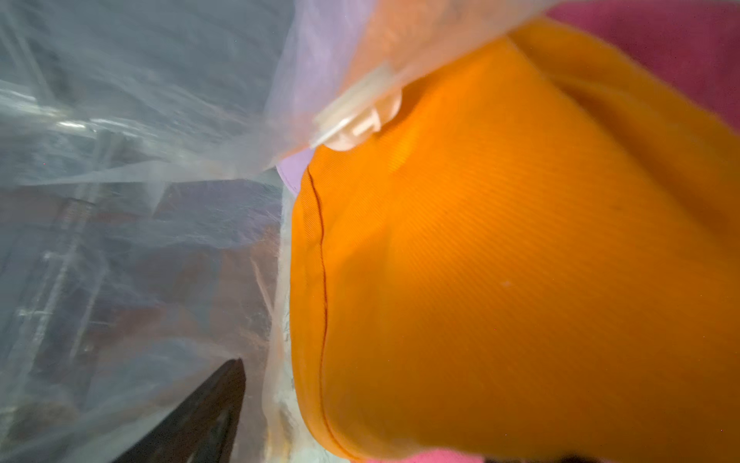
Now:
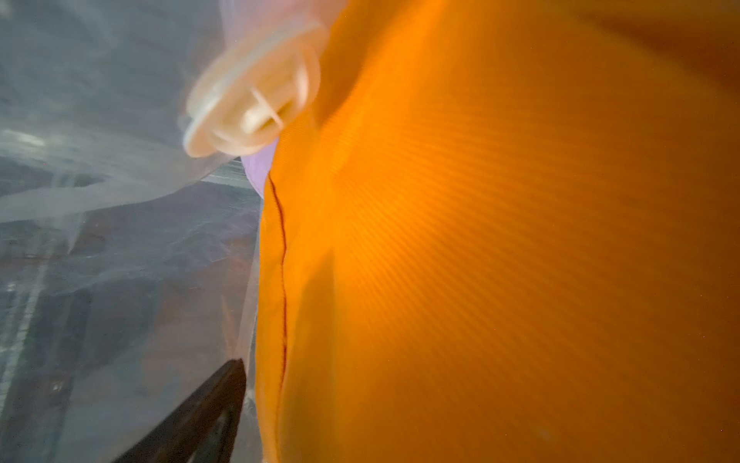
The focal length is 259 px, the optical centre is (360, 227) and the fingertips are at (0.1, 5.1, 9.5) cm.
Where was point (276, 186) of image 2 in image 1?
[314, 179]
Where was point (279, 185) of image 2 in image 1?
[318, 179]
